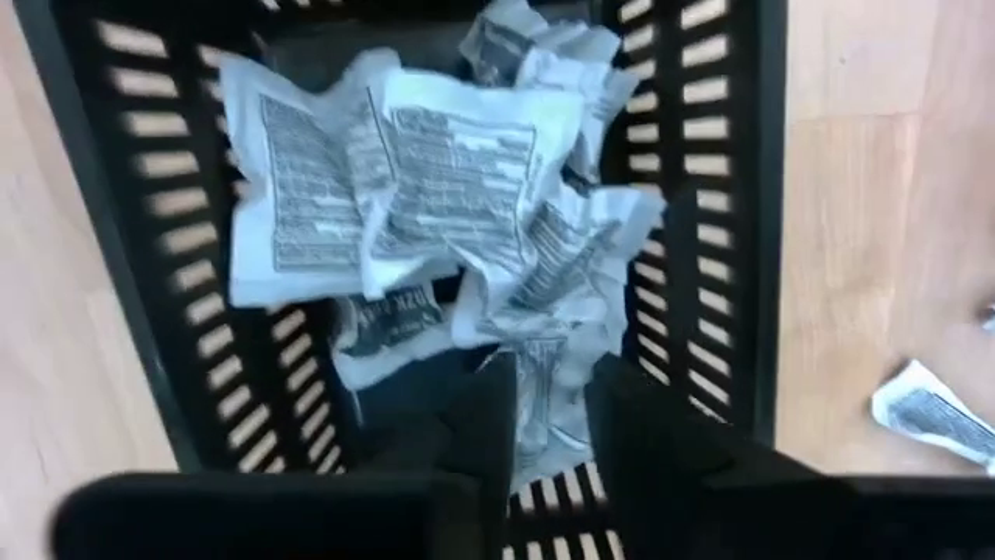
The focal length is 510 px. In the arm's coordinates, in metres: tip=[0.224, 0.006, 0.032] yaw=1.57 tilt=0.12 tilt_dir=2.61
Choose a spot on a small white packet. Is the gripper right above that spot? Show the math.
Small white packet: at (392, 335)
Where the gripper would land: (539, 346)
Gap right in the picture: about -0.036 m
Gap up in the picture: about 0.000 m
Picture right, in the arm's axes = (cos(yaw), sin(yaw)) = (cos(1.57), sin(1.57)) = (0.001, 1.000)
Picture up, in the arm's axes = (-sin(yaw), cos(yaw)) = (-1.000, 0.001)
Move = gap right * picture right + gap up * picture up = -0.036 * (0.001, 1.000) + 0.000 * (-1.000, 0.001) = (0.000, -0.036) m
New position = tip + move = (0.224, 0.006) + (0.000, -0.036) = (0.224, -0.030) m
Distance to move = sqrt(0.000^2 + (-0.036)^2) = 0.036 m
Lined up (within 0.02 m)? 0.036 >= 0.02, so no
